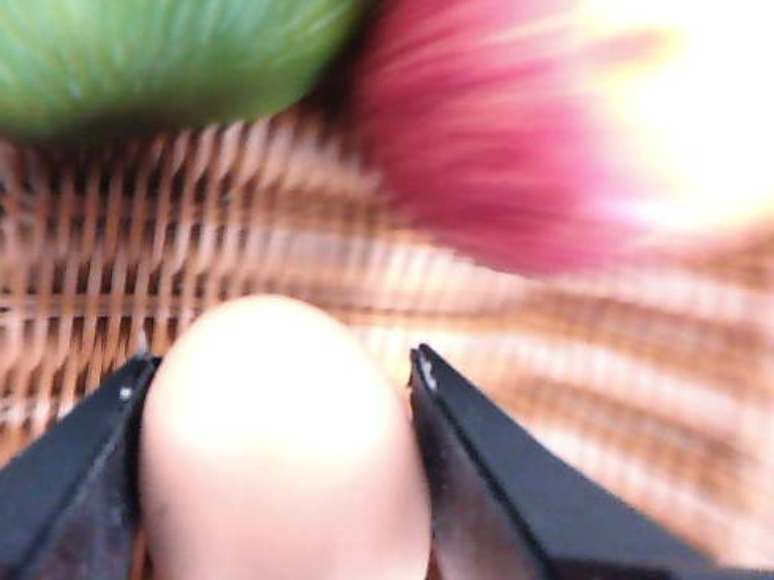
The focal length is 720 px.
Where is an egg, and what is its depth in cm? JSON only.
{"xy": [280, 468], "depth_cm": 9.6}
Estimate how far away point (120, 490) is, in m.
0.103
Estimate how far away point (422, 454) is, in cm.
11.3
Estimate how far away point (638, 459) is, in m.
0.156
